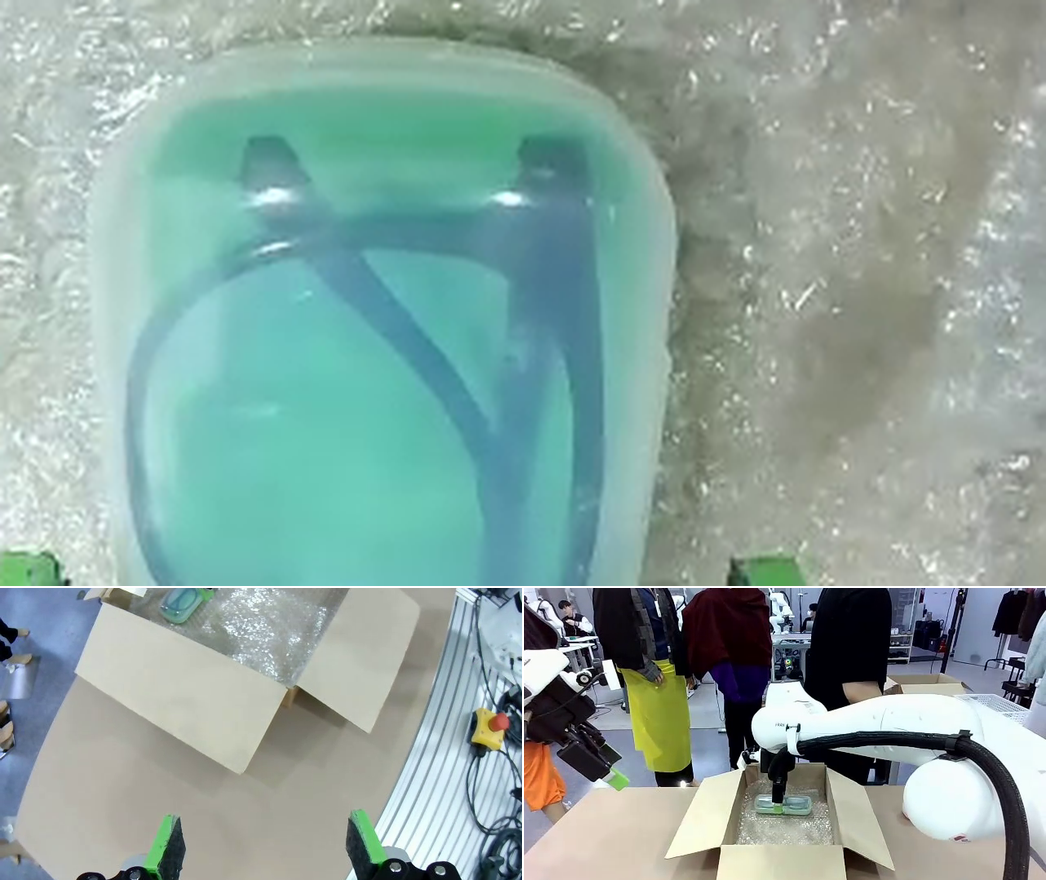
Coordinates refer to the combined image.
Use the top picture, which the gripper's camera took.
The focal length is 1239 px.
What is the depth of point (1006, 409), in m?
0.143
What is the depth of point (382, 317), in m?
0.122
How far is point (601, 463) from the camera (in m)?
0.128
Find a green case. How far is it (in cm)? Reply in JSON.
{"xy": [371, 470], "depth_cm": 12.7}
